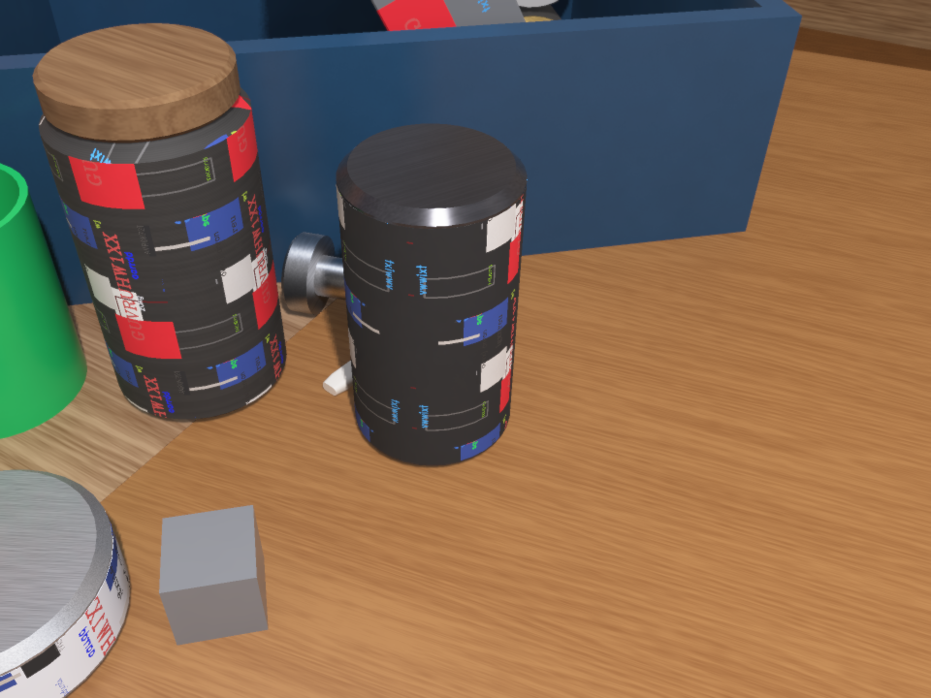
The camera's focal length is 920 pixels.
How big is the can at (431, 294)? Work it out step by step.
Real size ~ 13.2 cm
Endpoints: (431, 123), (431, 465)
Size in the image = 465 - 123 = 342 px
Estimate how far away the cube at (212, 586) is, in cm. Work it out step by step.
Real size ~ 4.2 cm
Endpoints: (202, 513), (220, 637)
Size in the image = sqrt((220 - 202)**2 + (637 - 513)**2) = 125 px
Depth = focal length * real size / size in the image = 920 * 4.2 / 125 = 30.9 cm
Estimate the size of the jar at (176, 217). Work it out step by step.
Real size ~ 15.4 cm
Endpoints: (116, 26), (236, 408)
Size in the image = sqrt((236 - 116)**2 + (408 - 26)**2) = 400 px
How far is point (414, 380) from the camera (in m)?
0.337
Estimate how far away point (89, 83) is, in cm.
30.1
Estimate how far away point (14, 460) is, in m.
0.370
